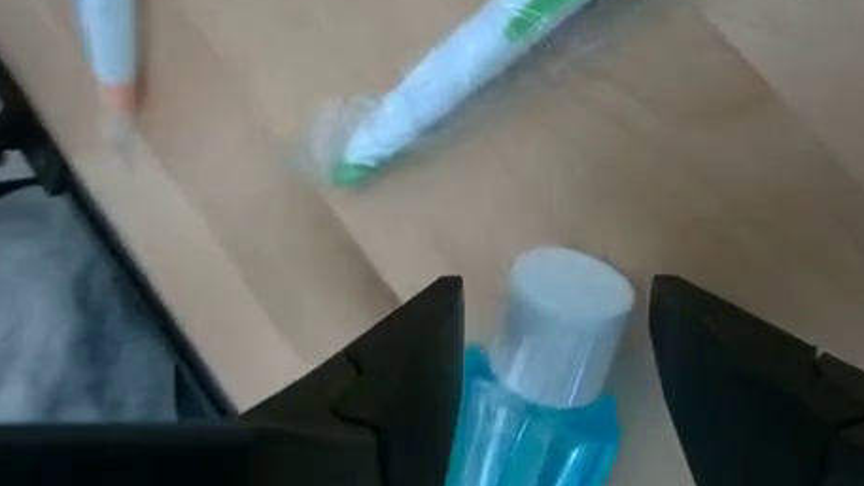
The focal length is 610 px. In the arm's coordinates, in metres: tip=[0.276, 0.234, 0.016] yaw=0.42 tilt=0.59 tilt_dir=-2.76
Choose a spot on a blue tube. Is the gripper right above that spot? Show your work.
Blue tube: at (534, 399)
Spot straight below the gripper: (578, 280)
Gap right in the image ≈ -0.004 m
Gap up in the image ≈ -0.023 m
Image right, in the arm's axes = (cos(yaw), sin(yaw)) = (cos(0.42), sin(0.42)) = (0.913, 0.408)
Image up, in the arm's axes = (-sin(yaw), cos(yaw)) = (-0.408, 0.913)
Move = gap right * image right + gap up * image up = -0.004 * (0.913, 0.408) + (-0.023) * (-0.408, 0.913) = (0.006, -0.023) m
Goal = tip + move = (0.276, 0.234) + (0.006, -0.023) = (0.282, 0.211) m
Length of the move = sqrt(0.006^2 + (-0.023)^2) = 0.024 m
Lined up (within 0.02 m)? 0.024 >= 0.02, so no
